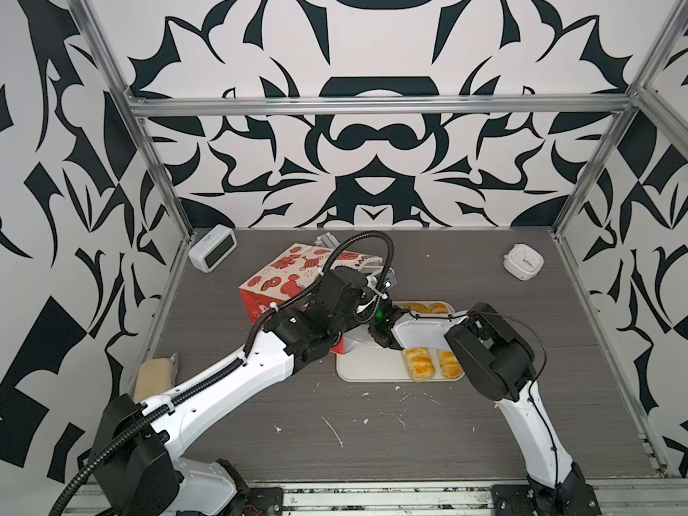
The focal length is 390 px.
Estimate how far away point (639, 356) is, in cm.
92.9
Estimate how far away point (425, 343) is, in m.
0.716
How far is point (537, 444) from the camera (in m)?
0.621
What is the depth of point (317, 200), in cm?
118.9
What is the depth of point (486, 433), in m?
0.848
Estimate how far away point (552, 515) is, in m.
0.657
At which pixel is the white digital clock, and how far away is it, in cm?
(213, 246), 108.9 cm
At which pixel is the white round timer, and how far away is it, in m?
(523, 261), 1.110 m
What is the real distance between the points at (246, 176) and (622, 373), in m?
1.122
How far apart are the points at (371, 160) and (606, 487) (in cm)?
91.8
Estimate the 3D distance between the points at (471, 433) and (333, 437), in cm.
29.5
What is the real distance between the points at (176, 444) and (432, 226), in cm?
101.8
